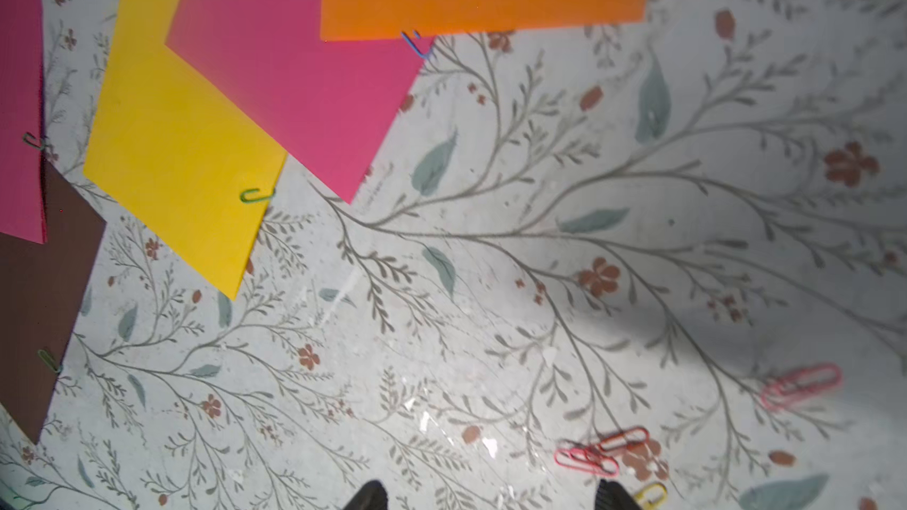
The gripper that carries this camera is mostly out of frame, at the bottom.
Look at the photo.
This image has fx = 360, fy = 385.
### Which side of the fingers is the magenta sheet at (x=321, y=94) on, and how far over?
The side-to-side move that centers the gripper on the magenta sheet at (x=321, y=94) is 90mm left.

### For the hand to aim right at the magenta sheet at (x=321, y=94), up or down according to its camera?
In this camera frame, the fingers aim at the magenta sheet at (x=321, y=94) once they move up.

### Quick check: fingertips to the magenta sheet at (x=321, y=94), along the approach axis, how far?
The axial distance from the jaws to the magenta sheet at (x=321, y=94) is 142mm.

